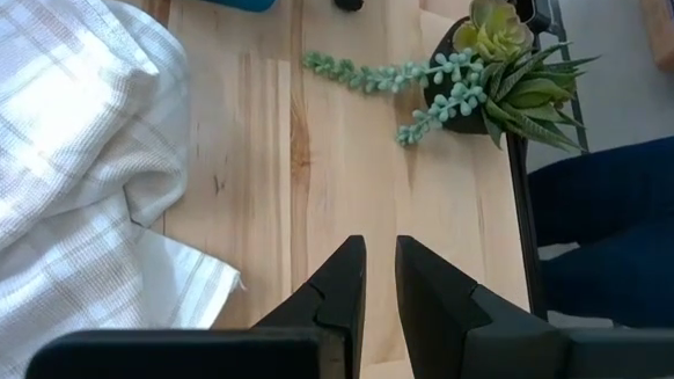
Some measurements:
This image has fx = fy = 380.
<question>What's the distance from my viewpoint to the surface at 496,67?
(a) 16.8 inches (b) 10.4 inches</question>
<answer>(b) 10.4 inches</answer>
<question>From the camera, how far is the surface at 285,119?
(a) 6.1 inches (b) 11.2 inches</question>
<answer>(b) 11.2 inches</answer>
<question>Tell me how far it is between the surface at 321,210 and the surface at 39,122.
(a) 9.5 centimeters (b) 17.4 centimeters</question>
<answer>(b) 17.4 centimeters</answer>
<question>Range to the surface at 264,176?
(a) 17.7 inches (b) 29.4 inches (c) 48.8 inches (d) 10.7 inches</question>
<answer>(d) 10.7 inches</answer>
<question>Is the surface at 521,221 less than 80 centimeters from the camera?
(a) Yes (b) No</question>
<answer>(a) Yes</answer>
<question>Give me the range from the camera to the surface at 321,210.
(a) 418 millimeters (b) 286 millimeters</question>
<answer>(b) 286 millimeters</answer>
